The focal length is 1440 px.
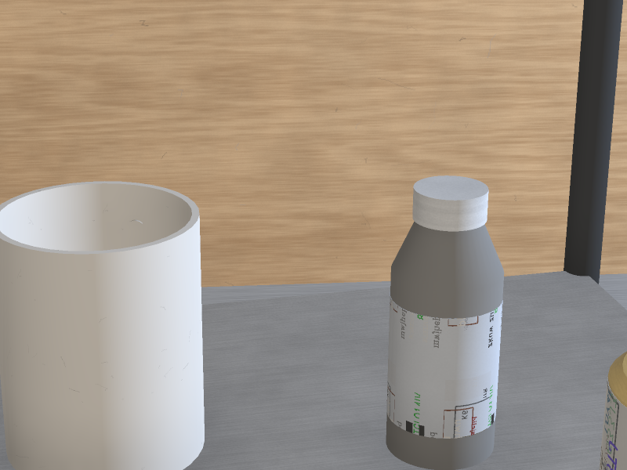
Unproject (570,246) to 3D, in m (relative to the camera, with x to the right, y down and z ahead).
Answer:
(0.141, 0.006, 0.789)

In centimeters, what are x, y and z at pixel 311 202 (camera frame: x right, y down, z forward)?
(-0.2, -2.5, 112.5)

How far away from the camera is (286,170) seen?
3.653 feet

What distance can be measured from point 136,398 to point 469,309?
0.446 feet

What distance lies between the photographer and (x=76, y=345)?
553 mm

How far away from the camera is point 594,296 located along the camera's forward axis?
0.765 metres

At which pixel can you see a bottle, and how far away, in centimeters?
(444, 330), 57.2 centimeters

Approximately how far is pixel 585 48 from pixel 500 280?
21.7 cm

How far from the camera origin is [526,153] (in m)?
1.128

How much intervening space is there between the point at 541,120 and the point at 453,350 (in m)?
0.573

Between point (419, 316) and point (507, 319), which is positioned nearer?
point (419, 316)

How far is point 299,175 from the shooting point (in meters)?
1.116

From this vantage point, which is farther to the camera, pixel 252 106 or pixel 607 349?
pixel 252 106

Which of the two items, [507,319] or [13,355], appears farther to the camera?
[507,319]

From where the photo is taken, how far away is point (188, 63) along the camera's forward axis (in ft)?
3.528

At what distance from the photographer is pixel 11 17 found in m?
1.050

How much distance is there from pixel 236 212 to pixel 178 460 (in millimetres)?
543

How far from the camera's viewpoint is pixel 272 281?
3.760 feet
